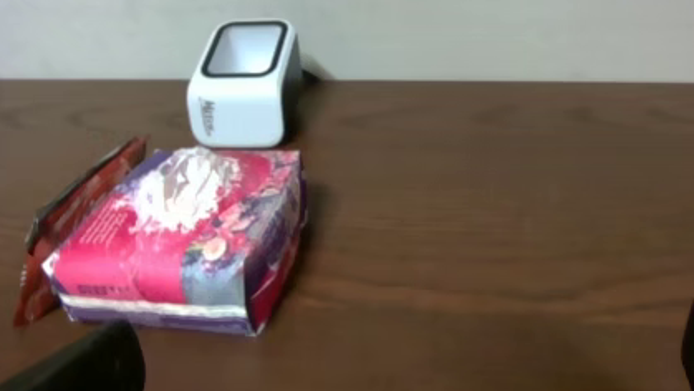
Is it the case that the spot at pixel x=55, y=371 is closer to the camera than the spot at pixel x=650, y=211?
Yes.
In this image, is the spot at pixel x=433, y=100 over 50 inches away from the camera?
No.
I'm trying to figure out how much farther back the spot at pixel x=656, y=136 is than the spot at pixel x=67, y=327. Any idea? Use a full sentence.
Relative to the spot at pixel x=67, y=327, the spot at pixel x=656, y=136 is further back by 4 inches.
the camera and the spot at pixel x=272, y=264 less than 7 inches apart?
No.
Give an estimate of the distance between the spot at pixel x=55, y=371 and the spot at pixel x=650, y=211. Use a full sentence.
The spot at pixel x=650, y=211 lies at a distance from the spot at pixel x=55, y=371 of about 16 inches.
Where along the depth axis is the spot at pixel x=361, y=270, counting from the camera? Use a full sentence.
The distance between the lens and the spot at pixel x=361, y=270 is 14 inches.
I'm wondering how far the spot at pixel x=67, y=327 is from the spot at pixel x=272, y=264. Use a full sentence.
The distance separating the spot at pixel x=272, y=264 and the spot at pixel x=67, y=327 is roughly 5 inches.
